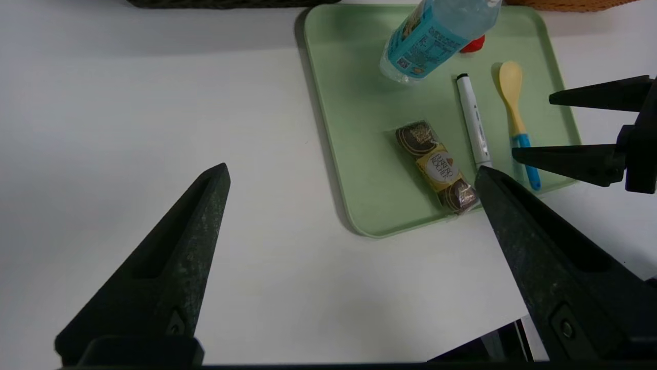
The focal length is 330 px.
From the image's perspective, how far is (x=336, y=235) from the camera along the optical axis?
0.345m

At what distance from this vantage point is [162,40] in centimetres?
32.2

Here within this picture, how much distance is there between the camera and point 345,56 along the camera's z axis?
1.257 ft

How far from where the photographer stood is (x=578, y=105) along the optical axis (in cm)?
32.3

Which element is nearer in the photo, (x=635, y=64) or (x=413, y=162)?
(x=413, y=162)

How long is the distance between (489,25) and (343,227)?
234mm

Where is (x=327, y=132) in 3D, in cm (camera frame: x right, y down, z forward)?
(-0.1, -5.8, 35.4)

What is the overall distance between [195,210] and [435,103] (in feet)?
1.234

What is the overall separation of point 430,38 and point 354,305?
10.85 inches

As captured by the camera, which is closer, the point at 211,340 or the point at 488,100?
the point at 211,340

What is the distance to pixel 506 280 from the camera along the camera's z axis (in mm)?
403

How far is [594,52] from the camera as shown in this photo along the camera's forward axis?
538mm

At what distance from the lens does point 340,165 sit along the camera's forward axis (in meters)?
0.357

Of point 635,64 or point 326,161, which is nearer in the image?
point 326,161

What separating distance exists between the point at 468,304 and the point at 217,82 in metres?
0.367

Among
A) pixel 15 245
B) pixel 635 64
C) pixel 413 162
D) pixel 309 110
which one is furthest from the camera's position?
pixel 635 64

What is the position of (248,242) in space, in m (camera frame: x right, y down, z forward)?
(-0.076, 0.053, 0.315)

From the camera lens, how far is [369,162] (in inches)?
14.50

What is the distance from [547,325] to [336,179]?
0.277 meters

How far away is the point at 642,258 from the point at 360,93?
1.614 feet

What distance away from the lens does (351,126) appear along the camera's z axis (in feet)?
1.213

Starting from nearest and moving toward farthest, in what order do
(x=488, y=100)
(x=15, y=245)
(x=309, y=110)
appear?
(x=15, y=245)
(x=309, y=110)
(x=488, y=100)

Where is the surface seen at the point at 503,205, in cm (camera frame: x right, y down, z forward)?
(5.7, 0.6, 10.7)
